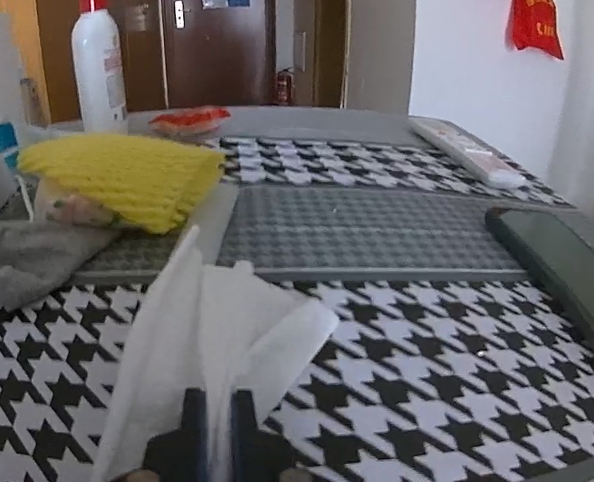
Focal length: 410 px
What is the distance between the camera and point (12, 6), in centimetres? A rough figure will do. approx. 100 centimetres
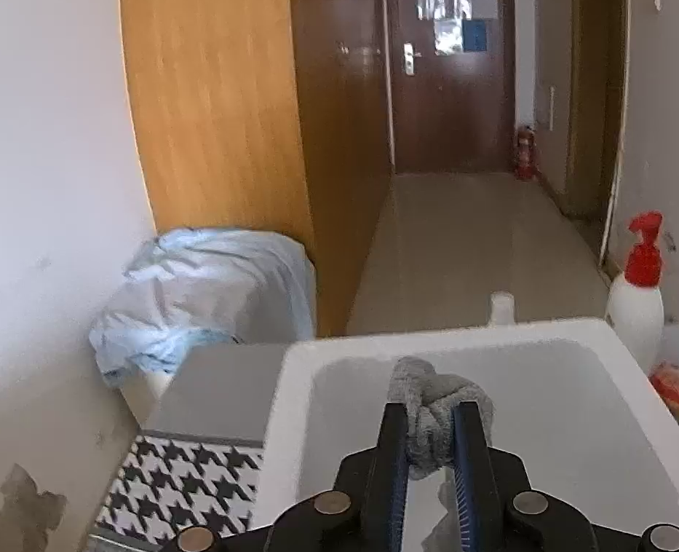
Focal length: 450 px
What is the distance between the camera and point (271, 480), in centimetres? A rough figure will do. approx. 16 centimetres
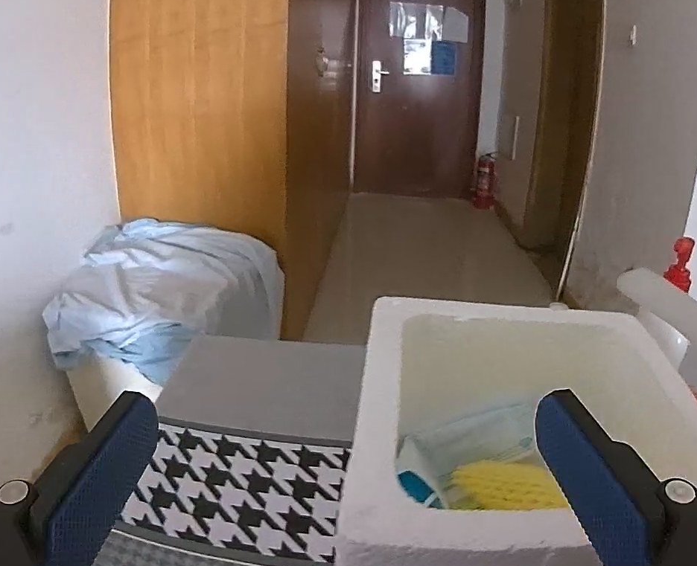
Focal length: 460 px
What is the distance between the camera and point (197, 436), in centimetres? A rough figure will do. approx. 38 centimetres
